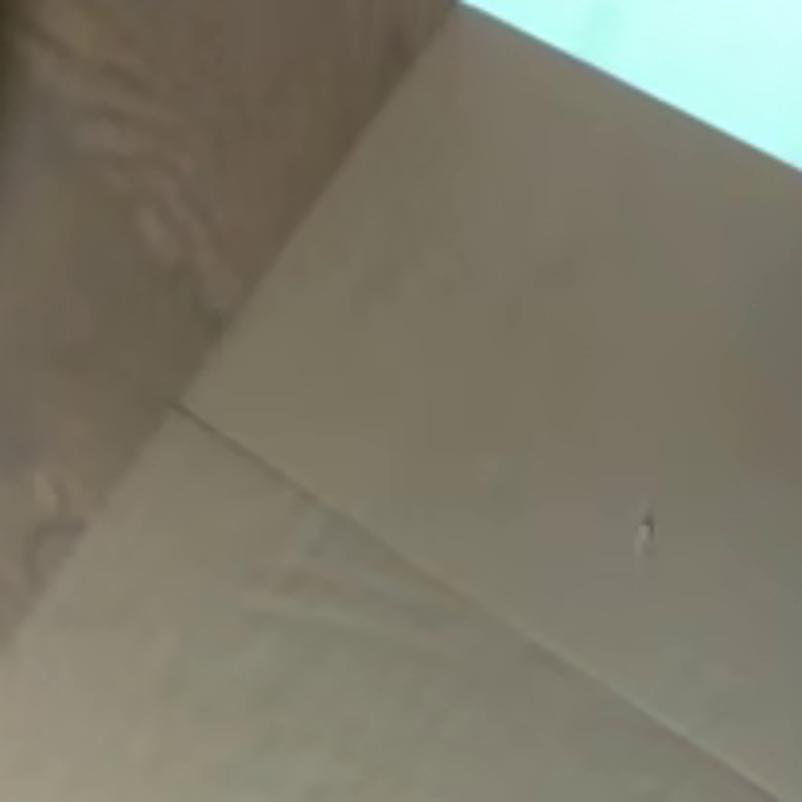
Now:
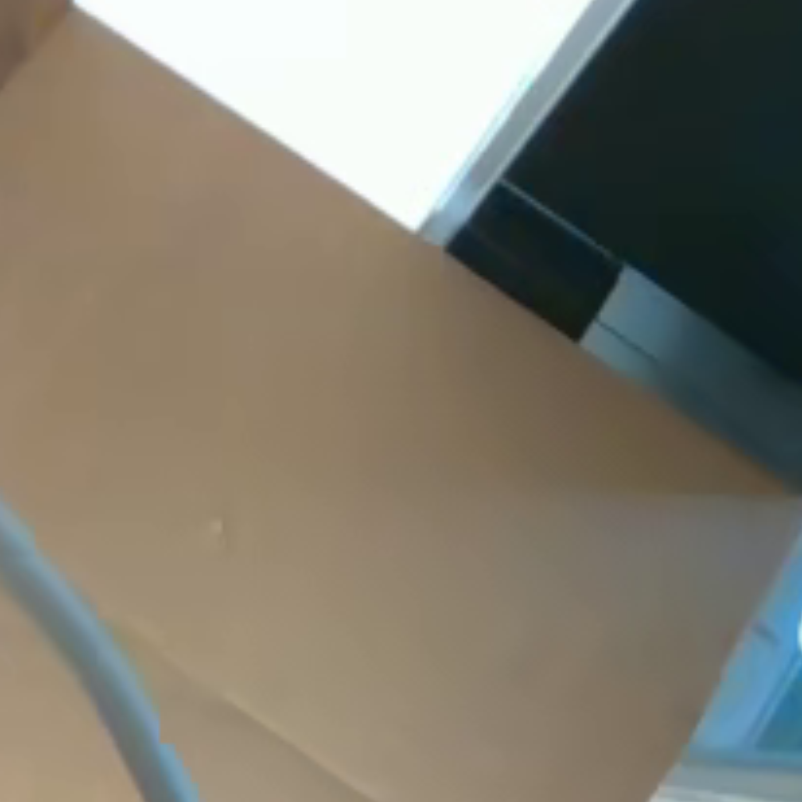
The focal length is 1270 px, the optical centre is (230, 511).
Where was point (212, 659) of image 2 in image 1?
[642, 678]
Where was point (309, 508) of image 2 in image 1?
[746, 510]
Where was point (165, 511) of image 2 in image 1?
[583, 521]
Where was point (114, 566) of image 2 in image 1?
[531, 580]
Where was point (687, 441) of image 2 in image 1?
out of view
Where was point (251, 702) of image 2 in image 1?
[689, 725]
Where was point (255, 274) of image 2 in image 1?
[670, 261]
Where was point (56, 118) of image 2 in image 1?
[446, 120]
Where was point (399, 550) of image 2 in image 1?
out of view
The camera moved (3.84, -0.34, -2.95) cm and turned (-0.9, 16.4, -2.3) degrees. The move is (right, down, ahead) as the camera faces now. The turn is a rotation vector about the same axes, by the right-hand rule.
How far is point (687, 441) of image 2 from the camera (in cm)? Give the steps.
Match in image 1: out of view, so can't triangulate
Depth ≈ 105.9 cm
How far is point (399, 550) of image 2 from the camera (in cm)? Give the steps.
Match in image 1: out of view, so can't triangulate
Depth ≈ 102.4 cm
